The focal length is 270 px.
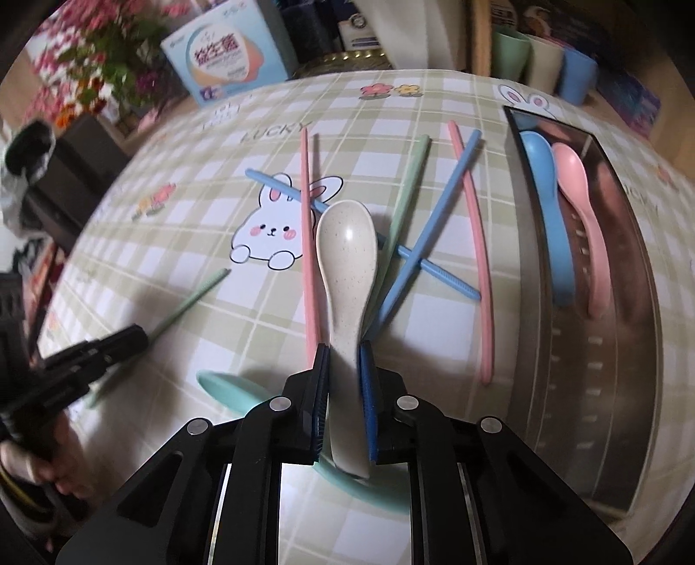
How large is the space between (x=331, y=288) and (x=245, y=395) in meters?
0.071

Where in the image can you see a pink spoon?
(598, 264)

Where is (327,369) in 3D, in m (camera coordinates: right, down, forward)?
(-0.006, 0.033, 0.107)

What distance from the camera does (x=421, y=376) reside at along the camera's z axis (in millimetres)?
127

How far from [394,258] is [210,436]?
0.133 meters

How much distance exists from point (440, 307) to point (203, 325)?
155 mm

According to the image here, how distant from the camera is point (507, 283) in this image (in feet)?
0.446

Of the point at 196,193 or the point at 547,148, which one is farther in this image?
the point at 196,193

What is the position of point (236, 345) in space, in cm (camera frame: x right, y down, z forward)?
(-6.7, 3.5, 15.7)

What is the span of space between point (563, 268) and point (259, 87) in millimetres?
601

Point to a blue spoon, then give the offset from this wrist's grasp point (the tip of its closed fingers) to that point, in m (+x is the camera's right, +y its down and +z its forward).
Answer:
(547,209), offset (0.131, -0.088, 0.002)

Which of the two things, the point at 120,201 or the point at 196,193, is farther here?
the point at 120,201

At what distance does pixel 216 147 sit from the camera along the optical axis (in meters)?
0.285

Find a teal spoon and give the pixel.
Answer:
(235, 387)

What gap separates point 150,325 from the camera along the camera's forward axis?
0.182 meters

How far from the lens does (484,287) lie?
13.6 cm

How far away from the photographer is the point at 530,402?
7.6 centimetres

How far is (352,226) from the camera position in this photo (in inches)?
5.86

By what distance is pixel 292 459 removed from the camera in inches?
2.49

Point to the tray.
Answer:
(608, 391)

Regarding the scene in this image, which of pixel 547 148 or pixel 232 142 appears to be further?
pixel 232 142

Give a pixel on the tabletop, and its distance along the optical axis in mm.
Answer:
(174, 244), 217 mm

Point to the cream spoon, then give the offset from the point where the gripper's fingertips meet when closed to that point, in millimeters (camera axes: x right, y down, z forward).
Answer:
(345, 261), offset (0, -51, 14)
